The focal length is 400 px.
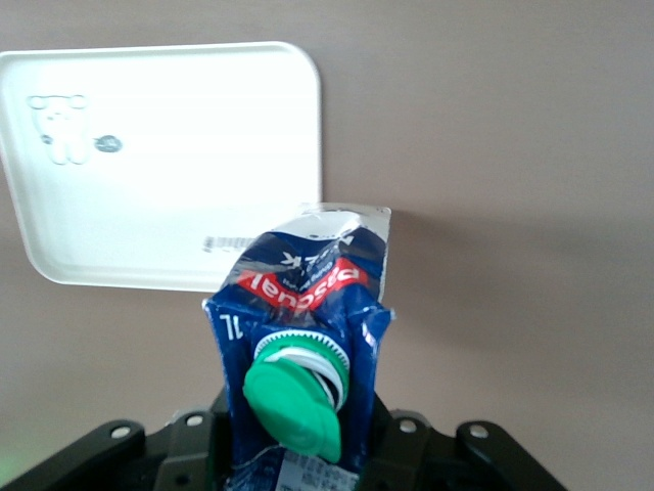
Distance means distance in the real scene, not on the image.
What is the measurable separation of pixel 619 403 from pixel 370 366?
387 mm

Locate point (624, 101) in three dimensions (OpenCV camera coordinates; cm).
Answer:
(22.8, -11.2, 30.2)

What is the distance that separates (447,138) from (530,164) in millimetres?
72

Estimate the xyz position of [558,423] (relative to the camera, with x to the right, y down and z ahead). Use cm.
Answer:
(22.8, 17.6, 39.0)

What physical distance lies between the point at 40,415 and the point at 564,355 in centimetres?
61.2

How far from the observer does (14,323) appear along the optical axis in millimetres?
459

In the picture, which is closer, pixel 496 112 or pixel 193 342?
pixel 496 112

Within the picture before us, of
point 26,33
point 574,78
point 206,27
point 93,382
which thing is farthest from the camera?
point 93,382

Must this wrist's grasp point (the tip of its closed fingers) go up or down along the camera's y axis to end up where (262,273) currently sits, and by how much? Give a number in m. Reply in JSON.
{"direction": "up", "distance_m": 0.051}

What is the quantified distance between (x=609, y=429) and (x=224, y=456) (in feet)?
1.374

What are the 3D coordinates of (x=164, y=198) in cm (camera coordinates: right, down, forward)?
(-16.1, -4.7, 38.4)

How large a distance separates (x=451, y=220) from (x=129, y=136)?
1.011 ft

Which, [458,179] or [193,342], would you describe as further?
[193,342]

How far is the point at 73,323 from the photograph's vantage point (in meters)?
0.447

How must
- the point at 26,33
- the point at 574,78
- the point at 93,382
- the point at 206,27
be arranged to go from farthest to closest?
the point at 93,382
the point at 26,33
the point at 206,27
the point at 574,78

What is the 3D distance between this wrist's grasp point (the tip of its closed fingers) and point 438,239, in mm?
229

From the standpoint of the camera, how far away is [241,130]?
35.3cm

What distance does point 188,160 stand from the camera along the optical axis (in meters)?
0.369

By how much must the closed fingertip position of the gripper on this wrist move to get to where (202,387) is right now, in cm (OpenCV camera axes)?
(-13.1, 9.7, 27.8)

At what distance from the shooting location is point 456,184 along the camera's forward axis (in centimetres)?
33.9

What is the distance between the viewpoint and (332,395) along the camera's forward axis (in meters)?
0.108

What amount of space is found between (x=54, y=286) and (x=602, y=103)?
55.6cm

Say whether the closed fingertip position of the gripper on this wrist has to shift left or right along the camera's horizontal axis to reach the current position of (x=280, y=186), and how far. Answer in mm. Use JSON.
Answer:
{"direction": "left", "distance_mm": 34}

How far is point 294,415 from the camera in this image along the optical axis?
106 millimetres

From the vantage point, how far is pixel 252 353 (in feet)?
0.380

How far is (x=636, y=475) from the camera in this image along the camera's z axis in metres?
0.393

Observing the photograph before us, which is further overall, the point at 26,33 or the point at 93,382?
the point at 93,382
